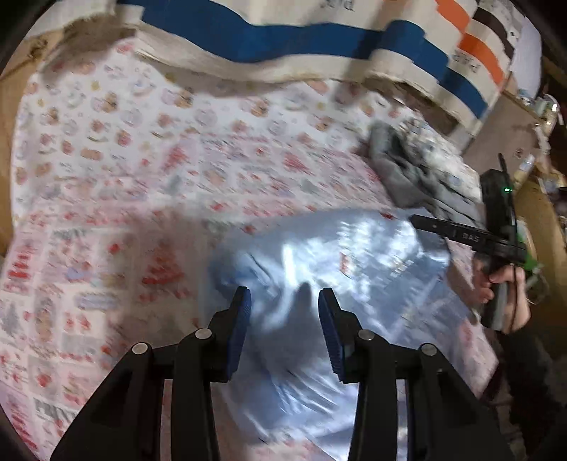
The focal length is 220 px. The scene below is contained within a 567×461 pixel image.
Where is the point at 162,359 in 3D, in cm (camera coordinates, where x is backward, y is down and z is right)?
(-6.5, 4.7, -4.6)

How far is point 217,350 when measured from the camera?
7.1cm

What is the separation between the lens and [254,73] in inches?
9.10

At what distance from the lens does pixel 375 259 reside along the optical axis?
0.190 metres

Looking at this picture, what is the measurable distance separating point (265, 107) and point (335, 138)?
16.5 cm

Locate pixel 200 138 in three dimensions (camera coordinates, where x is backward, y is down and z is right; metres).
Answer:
(-0.279, -0.144, -0.121)

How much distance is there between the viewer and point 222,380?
0.207 ft

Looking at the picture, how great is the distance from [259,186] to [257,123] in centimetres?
16.7

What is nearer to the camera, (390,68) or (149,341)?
(149,341)

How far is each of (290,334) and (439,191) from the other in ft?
1.226

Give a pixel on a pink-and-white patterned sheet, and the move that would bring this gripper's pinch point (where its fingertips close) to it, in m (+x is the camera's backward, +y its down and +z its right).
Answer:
(149, 170), offset (-0.096, -0.117, -0.166)

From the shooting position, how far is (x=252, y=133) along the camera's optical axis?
1.100ft

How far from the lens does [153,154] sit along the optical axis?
0.253 metres

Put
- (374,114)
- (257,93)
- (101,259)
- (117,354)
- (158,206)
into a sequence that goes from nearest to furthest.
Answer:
(117,354) → (101,259) → (158,206) → (257,93) → (374,114)

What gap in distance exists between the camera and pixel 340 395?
0.378ft

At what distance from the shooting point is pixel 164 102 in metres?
0.251

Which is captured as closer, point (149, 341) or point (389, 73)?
point (149, 341)

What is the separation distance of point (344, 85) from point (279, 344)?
396mm
